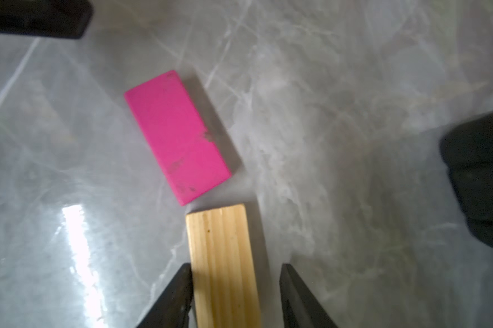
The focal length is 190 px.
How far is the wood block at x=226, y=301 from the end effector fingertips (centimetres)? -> About 1.2 cm.
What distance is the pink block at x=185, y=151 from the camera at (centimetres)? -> About 9.2 cm.
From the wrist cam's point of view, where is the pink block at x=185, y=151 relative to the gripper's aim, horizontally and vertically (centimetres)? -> Left: 2.6 cm / up: 5.3 cm.
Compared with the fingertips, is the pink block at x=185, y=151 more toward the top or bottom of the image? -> Top.
